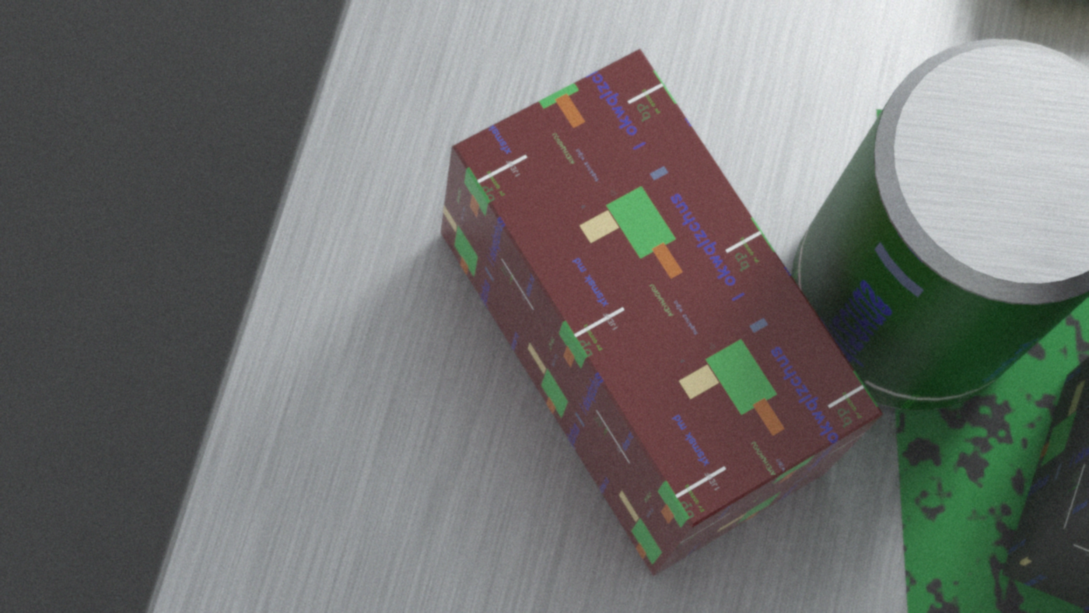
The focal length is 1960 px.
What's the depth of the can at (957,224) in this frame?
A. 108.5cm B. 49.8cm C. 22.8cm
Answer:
B
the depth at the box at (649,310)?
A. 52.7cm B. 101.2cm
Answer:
A
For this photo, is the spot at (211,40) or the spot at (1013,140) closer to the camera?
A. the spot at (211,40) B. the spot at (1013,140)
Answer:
B
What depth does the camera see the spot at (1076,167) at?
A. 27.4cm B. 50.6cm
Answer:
B
